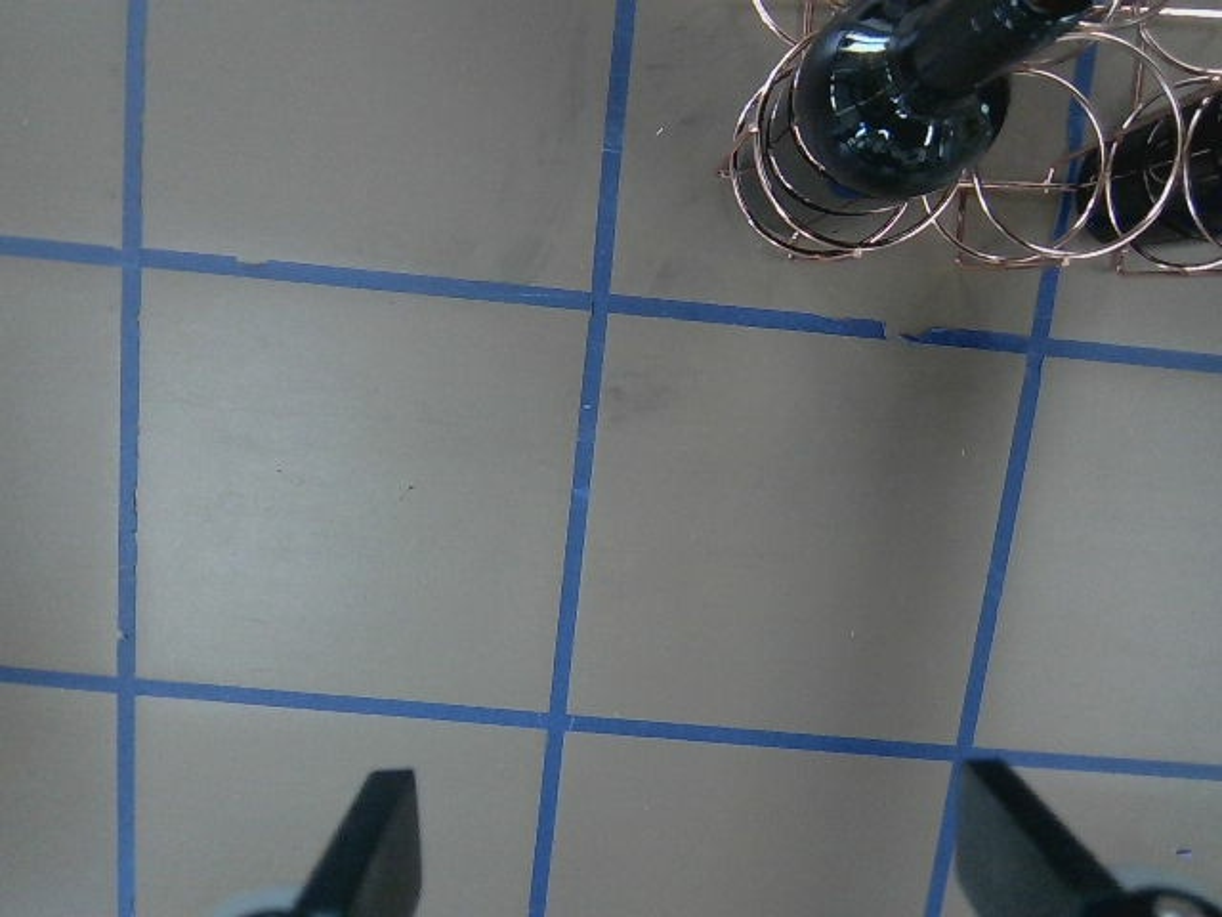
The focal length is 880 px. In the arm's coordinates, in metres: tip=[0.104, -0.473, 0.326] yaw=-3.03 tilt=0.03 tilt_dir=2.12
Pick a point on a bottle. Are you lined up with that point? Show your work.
Bottle: pixel (902, 85)
Where the gripper would land: (631, 493)
Error right in the picture ≈ 0.081 m
Error up in the picture ≈ 0.159 m
Picture right, in the arm's axes = (cos(yaw), sin(yaw)) = (cos(-3.03), sin(-3.03)) = (-0.994, -0.111)
Picture up, in the arm's axes = (-sin(yaw), cos(yaw)) = (0.111, -0.994)
Move = error right × picture right + error up × picture up = 0.081 × (-0.994, -0.111) + 0.159 × (0.111, -0.994) = (-0.063, -0.167) m
Goal = tip + move = (0.104, -0.473) + (-0.063, -0.167) = (0.041, -0.640) m
Length of the move = √((-0.063)² + (-0.167)²) = 0.178 m
Lined up (within 0.02 m)? 0.178 ≥ 0.02, so no
